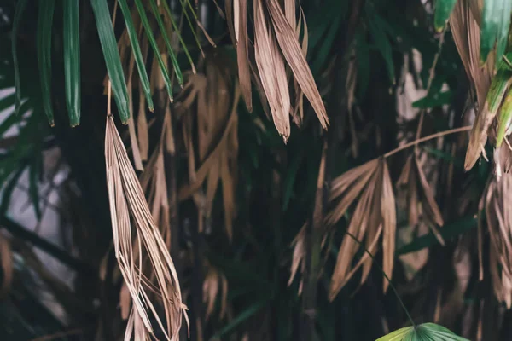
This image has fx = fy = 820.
The drooping dried leaf at <354, 233> less wide than 0.01 m? Answer yes or no.
no
I'd like the real length of the tan colored leaf at <387, 224>, please.
about 0.22 m
I'm curious how long the dried brown palm leaf at <211, 140> is.
about 0.32 m
